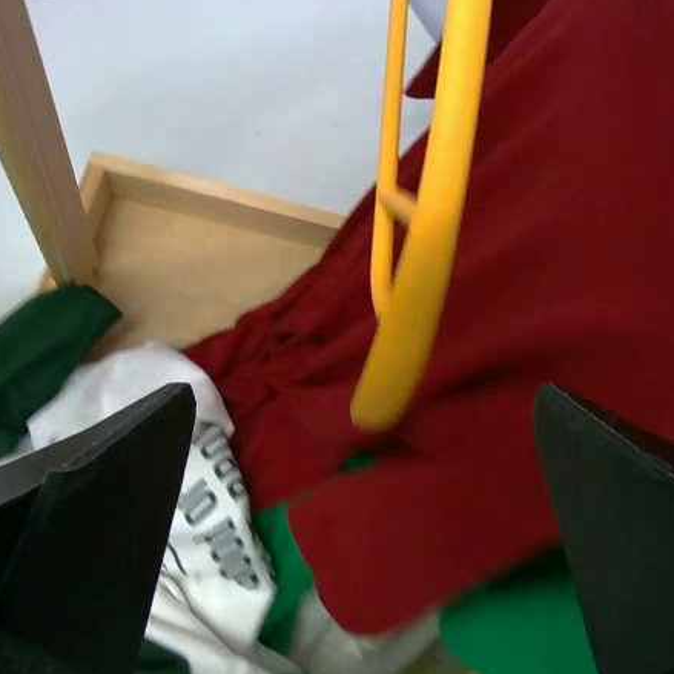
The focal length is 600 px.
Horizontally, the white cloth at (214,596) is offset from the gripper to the left.
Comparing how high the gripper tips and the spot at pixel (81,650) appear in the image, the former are higher.
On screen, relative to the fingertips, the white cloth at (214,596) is lower.
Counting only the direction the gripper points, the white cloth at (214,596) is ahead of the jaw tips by 4.2 centimeters.
